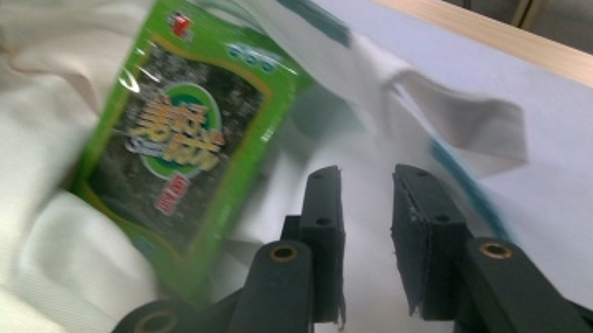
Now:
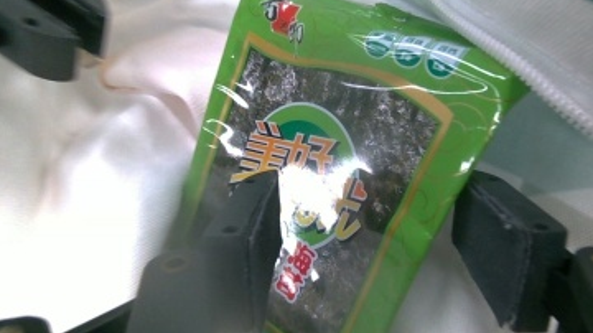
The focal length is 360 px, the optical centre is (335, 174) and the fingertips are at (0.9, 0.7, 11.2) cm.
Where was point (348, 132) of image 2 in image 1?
[215, 102]
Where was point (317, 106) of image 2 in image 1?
[197, 85]
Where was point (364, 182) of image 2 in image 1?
[223, 133]
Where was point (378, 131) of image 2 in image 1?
[232, 101]
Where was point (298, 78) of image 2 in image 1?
[187, 67]
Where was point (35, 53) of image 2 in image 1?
out of view
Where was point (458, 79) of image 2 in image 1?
[277, 74]
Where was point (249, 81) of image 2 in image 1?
[151, 67]
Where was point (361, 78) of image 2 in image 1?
[225, 69]
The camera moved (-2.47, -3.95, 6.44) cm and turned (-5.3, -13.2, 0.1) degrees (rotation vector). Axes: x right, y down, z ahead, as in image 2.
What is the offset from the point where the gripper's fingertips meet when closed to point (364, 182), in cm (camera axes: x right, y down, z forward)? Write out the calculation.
In image 1: (223, 133)
Lens distortion: small
Corrected for the turn = (223, 133) rotated by (5.3, 13.2, -0.1) degrees = (308, 101)
Parallax in y = 101 - 182 = -81 px
Pixels from centre = 101 - 174 = -73 px
Depth = (focal length · move down - pixels from centre · move ahead) / parallax = (360 · (-3.95) - (-73) · 6.44) / (-81) = (-1422 - (-470.12)) / (-81) = -951.88 / (-81) = 11.8 cm
Right of the camera = (x - centre x) · depth / focal length = (364 - 335) · 11.8 / 360 = 1.0 cm
Down from the camera = (y - centre y) · depth / focal length = (182 - 174) · 11.8 / 360 = 0.3 cm
From the fingertips = (right, down, depth) - fingertips = (1.0, 0.3, 11.8) - (0.9, 0.7, 11.2) = (0.1, -0.4, 0.6) cm
Would the fingertips close on that exact spot? maybe
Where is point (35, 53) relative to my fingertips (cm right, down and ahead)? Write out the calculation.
In image 1: out of view, so can't triangulate
Depth by eye ≈ 11.3 cm
Right of the camera = (x - centre x) · depth / focal length = (35 - 335) · 11.3 / 360 = -9.4 cm
Down from the camera = (y - centre y) · depth / focal length = (53 - 174) · 11.3 / 360 = -3.8 cm
From the fingertips = (right, down, depth) - fingertips = (-9.4, -3.8, 11.3) - (0.9, 0.7, 11.2) = (-10.3, -4.5, 0.1) cm
Would the fingertips close on that exact spot? no
